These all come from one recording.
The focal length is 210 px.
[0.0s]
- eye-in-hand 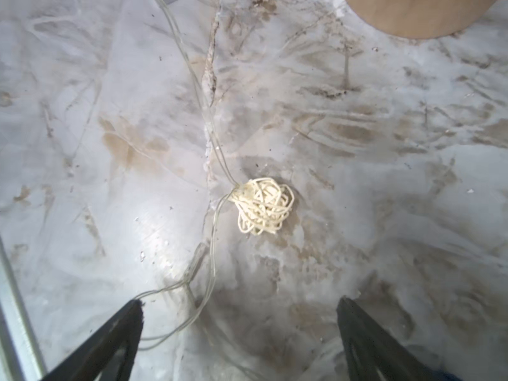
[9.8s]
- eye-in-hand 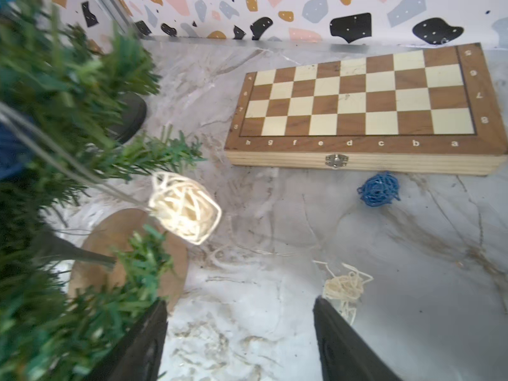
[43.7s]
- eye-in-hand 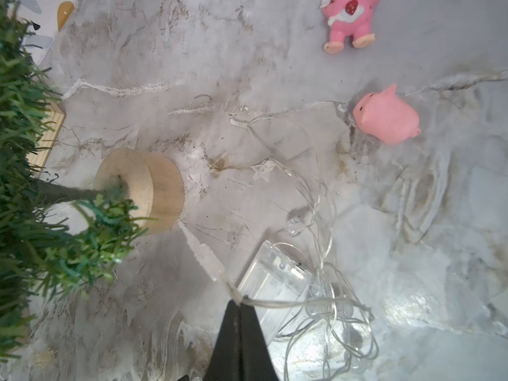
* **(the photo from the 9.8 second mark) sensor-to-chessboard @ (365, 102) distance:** 22.2 cm
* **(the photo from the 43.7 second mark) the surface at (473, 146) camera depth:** 17.0 cm
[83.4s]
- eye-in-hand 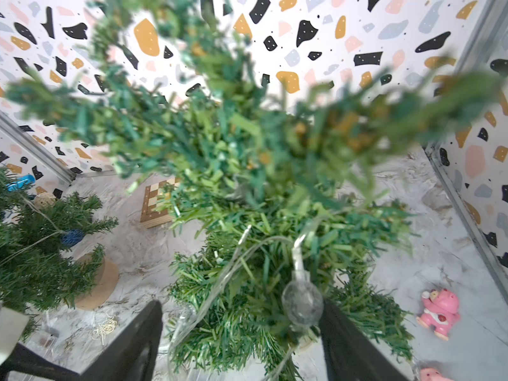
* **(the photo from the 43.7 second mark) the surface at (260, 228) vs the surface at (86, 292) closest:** the surface at (260, 228)
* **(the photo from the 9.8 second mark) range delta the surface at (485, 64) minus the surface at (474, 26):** -5.6 cm
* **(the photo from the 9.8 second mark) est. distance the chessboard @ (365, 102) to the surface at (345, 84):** 3.2 cm
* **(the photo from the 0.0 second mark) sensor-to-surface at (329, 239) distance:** 13.1 cm
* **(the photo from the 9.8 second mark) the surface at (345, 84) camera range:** 23.8 cm
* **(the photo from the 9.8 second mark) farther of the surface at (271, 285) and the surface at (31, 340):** the surface at (271, 285)
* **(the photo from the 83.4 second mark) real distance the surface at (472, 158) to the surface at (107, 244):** 87.7 cm
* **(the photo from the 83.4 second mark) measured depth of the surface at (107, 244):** 55.5 cm
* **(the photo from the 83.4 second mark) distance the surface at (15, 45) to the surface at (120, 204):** 42.5 cm
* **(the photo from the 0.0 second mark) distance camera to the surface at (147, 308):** 12.5 cm
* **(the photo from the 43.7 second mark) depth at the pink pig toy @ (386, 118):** 16.6 cm
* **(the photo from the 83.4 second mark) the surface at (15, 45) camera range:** 46.3 cm
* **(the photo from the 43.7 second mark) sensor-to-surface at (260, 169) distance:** 22.4 cm
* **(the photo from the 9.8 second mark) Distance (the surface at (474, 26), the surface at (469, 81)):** 12.0 cm
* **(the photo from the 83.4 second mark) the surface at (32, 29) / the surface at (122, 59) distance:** 19.2 cm
